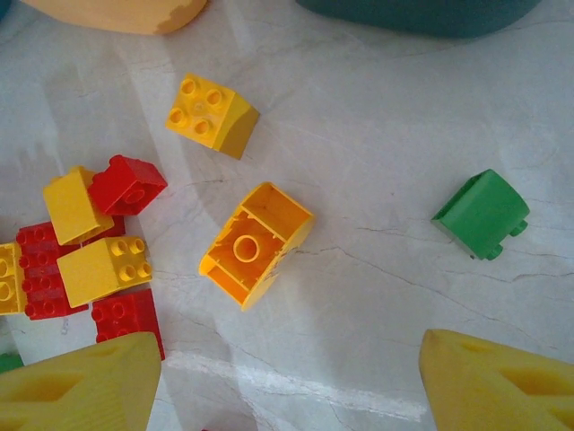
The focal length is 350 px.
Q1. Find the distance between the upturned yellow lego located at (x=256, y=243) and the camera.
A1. About 170 mm

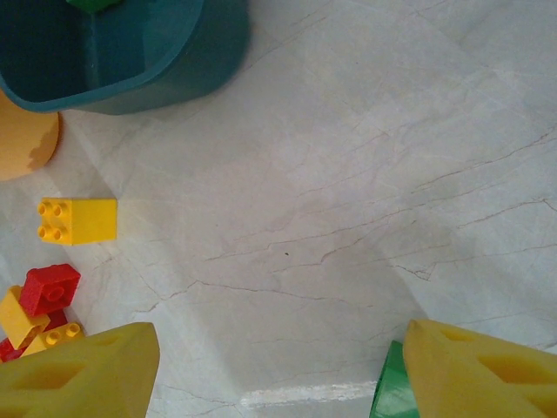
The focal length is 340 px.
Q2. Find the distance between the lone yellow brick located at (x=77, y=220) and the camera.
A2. About 233 mm

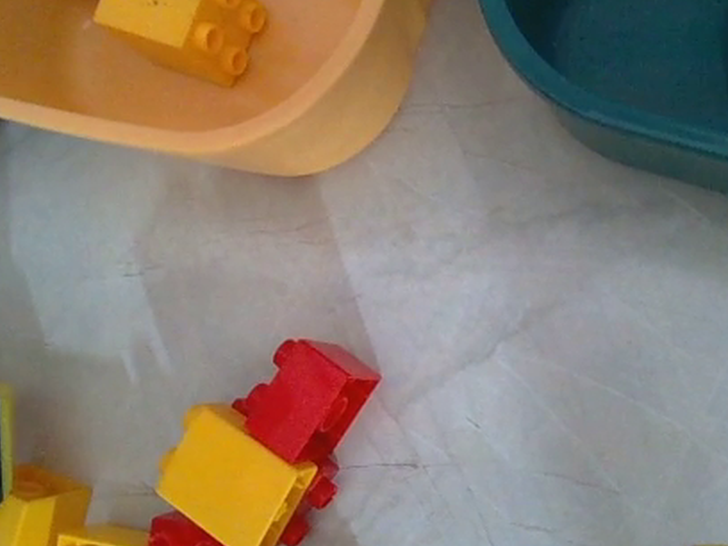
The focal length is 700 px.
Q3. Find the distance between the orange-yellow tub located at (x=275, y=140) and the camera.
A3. About 186 mm

